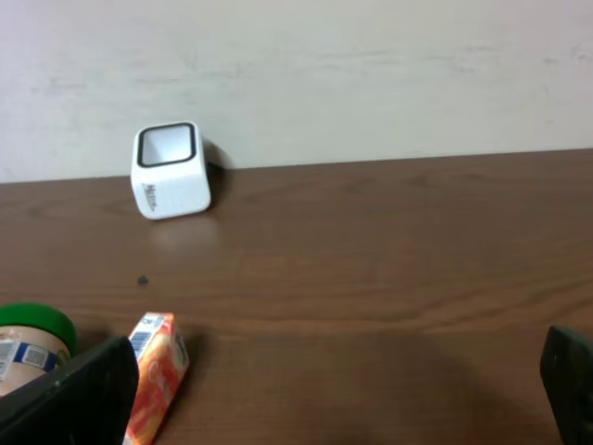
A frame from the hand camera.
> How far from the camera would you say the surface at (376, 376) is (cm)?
27.4
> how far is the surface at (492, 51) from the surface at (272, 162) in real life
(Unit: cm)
33.4
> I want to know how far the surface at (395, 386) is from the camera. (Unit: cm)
26.5
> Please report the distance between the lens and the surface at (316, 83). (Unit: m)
0.535
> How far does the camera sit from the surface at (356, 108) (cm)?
54.6
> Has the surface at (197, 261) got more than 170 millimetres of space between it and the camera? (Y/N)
Y
